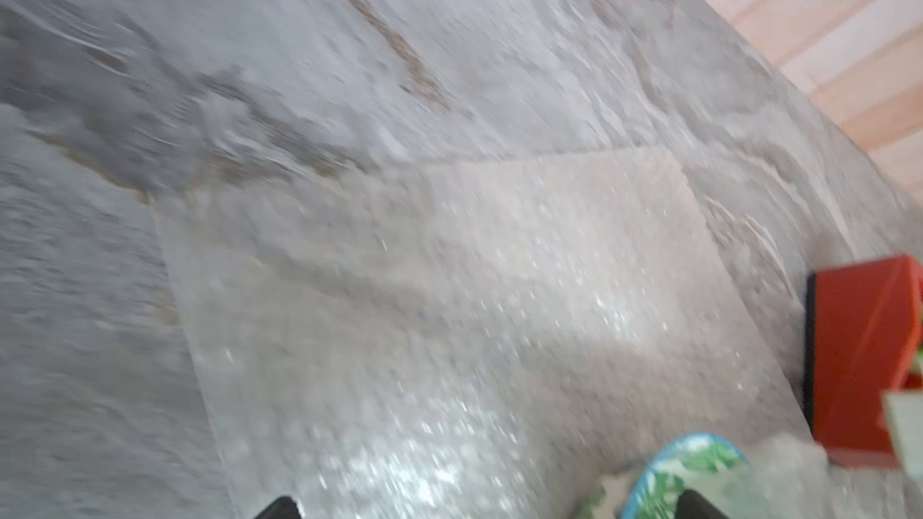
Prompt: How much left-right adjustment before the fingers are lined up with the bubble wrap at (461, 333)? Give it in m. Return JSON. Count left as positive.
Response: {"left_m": 0.013}

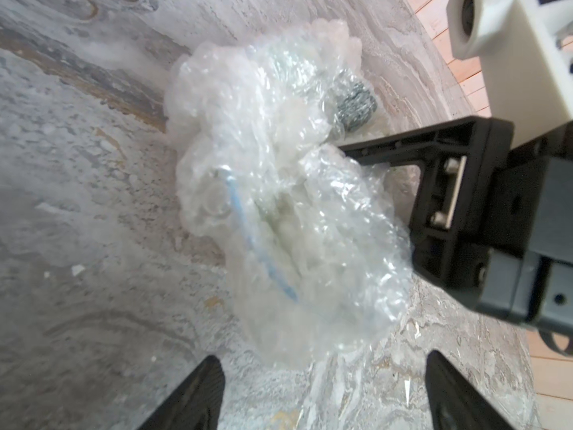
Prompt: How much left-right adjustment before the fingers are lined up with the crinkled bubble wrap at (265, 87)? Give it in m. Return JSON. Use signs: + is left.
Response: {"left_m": 0.023}

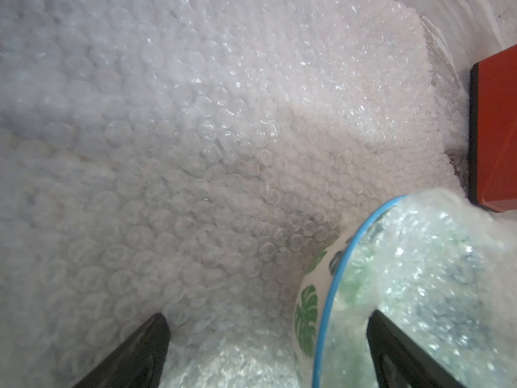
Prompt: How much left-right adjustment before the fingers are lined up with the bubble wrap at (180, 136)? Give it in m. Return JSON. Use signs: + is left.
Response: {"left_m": 0.042}

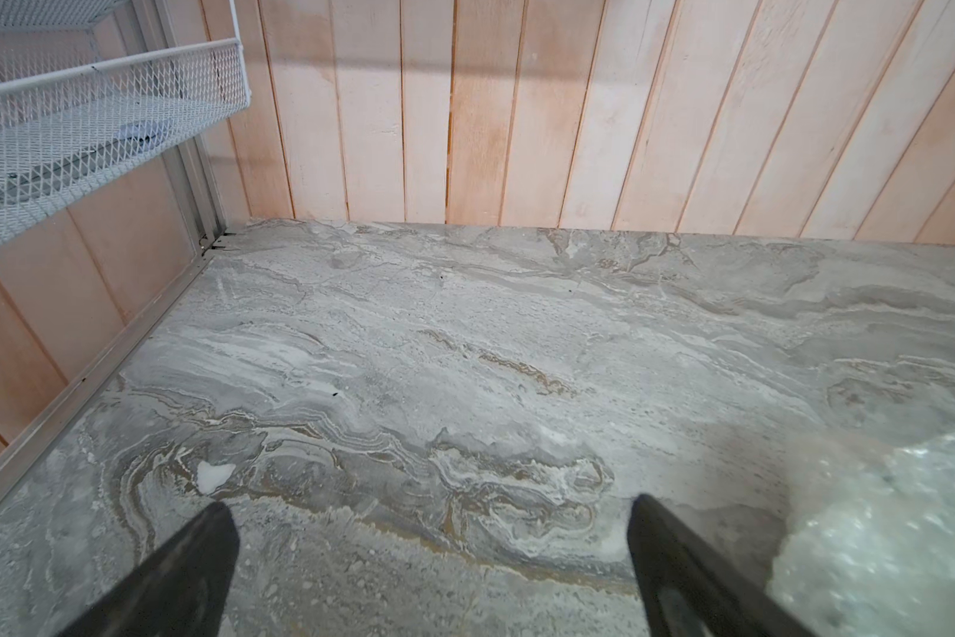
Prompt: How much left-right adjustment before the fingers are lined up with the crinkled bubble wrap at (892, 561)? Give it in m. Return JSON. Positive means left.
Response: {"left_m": -0.159}

